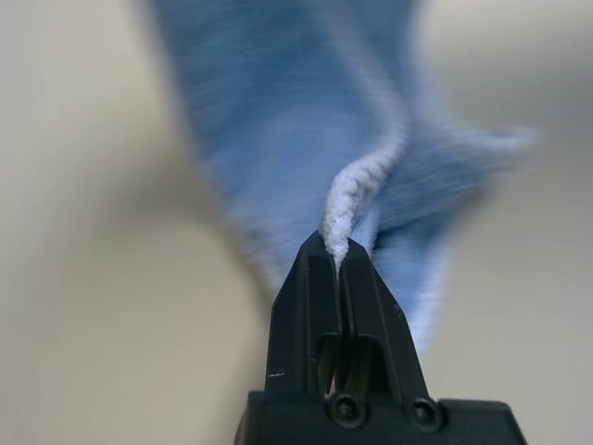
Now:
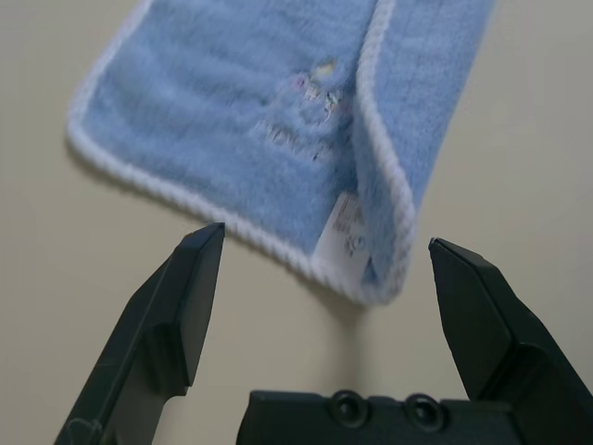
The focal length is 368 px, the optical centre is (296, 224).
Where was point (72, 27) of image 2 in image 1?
[44, 338]
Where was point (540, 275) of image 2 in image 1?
out of view
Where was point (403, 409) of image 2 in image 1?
on the gripper
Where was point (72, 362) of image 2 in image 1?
out of view
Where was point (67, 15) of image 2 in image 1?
[45, 325]
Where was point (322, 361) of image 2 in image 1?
out of view
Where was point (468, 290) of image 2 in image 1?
on the gripper
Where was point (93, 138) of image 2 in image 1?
out of view
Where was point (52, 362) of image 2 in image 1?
out of view
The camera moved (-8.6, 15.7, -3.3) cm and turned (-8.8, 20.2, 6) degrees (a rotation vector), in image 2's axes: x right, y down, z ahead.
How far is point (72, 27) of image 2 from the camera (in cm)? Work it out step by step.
Same point in image 1: (44, 338)
Lens distortion: small
With the camera's turn undone = (44, 338) rotated by (8.8, -20.2, -6) degrees = (-179, 352)
Parallax in y = 352 - 27 = 325 px
Pixels from centre = 352 - 224 = 128 px
Depth = (focal length * move down - pixels from centre * move ahead) / parallax = (368 * 15.7 - 128 * (-3.3)) / 325 = (5777.6 - (-422.4)) / 325 = 6200 / 325 = 19.1 cm
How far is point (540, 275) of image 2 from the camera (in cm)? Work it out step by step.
Same point in image 1: out of view, so can't triangulate
Depth by eye: about 17.0 cm
